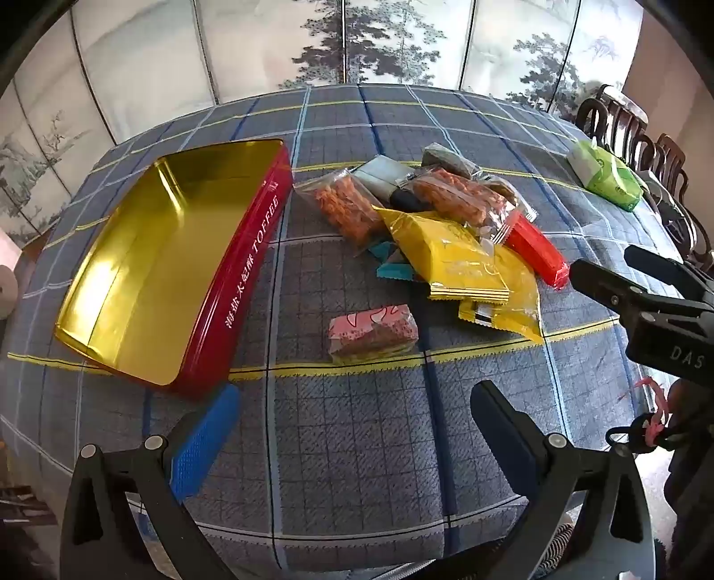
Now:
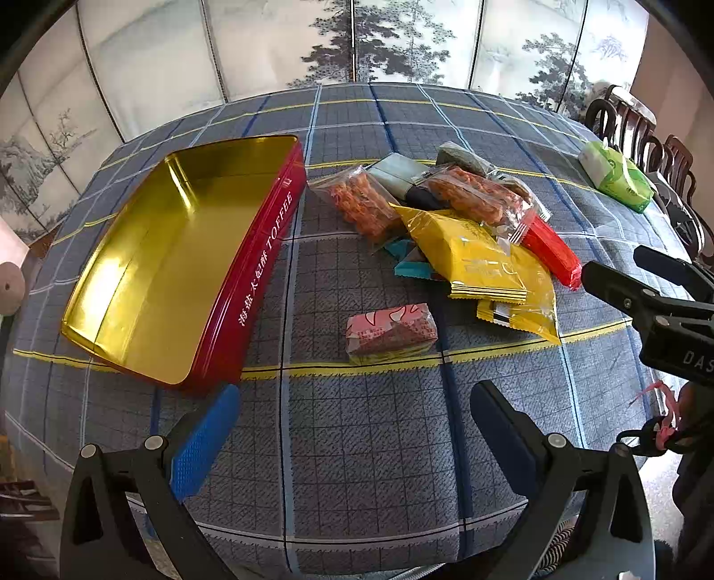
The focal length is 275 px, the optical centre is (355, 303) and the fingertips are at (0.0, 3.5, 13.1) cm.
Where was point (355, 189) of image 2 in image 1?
[340, 192]
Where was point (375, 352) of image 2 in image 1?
[357, 353]
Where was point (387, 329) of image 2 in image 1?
[368, 330]
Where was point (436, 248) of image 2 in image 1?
[417, 250]
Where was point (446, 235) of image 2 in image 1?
[426, 237]
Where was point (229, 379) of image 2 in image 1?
[220, 380]
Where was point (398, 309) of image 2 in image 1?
[379, 311]
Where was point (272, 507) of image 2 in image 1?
[260, 505]
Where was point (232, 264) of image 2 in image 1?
[219, 267]
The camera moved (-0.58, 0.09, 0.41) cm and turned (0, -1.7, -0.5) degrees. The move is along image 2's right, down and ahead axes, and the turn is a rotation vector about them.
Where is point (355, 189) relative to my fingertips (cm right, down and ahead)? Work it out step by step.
Same point in image 1: (340, 192)
Lens distortion: small
With the camera's turn undone = (340, 192) rotated by (0, 1.7, 0.5) degrees = (349, 192)
Disparity in x = 349 - 355 = -6 px, too small to triangulate
Depth ≈ 21.8 cm
Right of the camera ≈ 0.0 cm
Down from the camera ≈ -9.6 cm
From the fingertips = (right, down, depth) - fingertips = (0.0, -9.6, 21.8) - (0.0, 3.5, 13.1) = (0.0, -13.1, 8.7) cm
Between the fingers? no
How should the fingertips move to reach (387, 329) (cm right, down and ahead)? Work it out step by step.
Same point in image 1: (368, 330)
Lens distortion: small
With the camera's turn undone = (368, 330) rotated by (0, 1.7, 0.5) degrees = (376, 330)
Disparity in x = 376 - 387 = -11 px
Pixels from centre = 376 - 355 = 21 px
Depth = (focal length * move right - pixels from centre * move ahead) / disparity = (275 * (-0.58) - 21 * 0.41) / (-11) = (-159.5 - 8.61) / (-11) = -168.11 / (-11) = 15.3 cm
Right of the camera = (x - centre x) * depth / focal length = (387 - 355) * 15.3 / 275 = 1.8 cm
Down from the camera = (y - centre y) * depth / focal length = (329 - 303) * 15.3 / 275 = 1.4 cm
From the fingertips = (right, down, depth) - fingertips = (1.8, 1.4, 15.3) - (0.0, 3.5, 13.1) = (1.8, -2.1, 2.2) cm
Between the fingers? no
